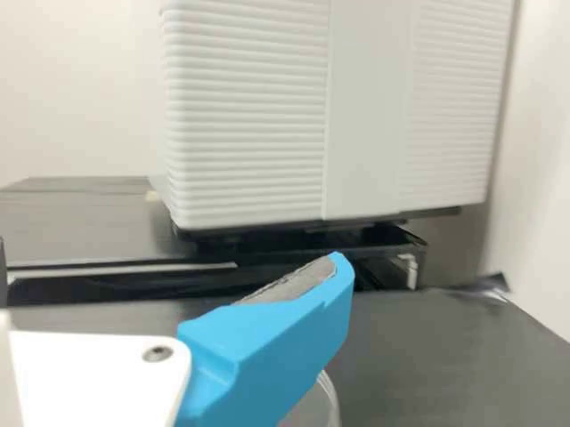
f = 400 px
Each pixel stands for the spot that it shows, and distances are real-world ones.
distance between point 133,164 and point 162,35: 32 inches
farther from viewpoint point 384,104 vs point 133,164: Point 133,164
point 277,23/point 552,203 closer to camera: Point 277,23
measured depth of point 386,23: 13 inches
